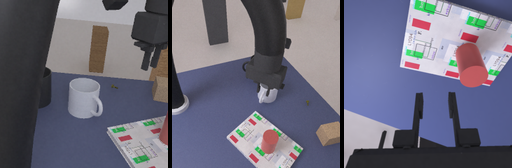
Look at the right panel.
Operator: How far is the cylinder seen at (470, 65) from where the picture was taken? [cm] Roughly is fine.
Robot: The cylinder seen at (470, 65) sits about 24cm away.
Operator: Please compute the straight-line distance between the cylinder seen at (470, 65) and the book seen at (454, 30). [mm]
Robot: About 78mm.
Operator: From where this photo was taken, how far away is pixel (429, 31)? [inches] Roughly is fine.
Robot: Estimated at 11in.
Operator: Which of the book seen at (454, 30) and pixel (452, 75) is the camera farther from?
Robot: Probably pixel (452, 75).
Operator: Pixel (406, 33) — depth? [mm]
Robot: Roughly 279mm from the viewpoint.
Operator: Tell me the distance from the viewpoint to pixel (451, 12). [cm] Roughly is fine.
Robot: That's 25cm.
